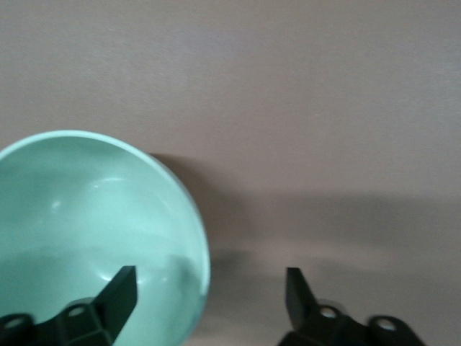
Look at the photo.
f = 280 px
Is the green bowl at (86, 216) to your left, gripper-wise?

Yes

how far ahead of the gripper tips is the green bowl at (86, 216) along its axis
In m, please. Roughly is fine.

0.03 metres

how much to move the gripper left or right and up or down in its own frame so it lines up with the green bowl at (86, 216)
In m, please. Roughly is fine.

Left 0.09 metres, up 0.03 metres

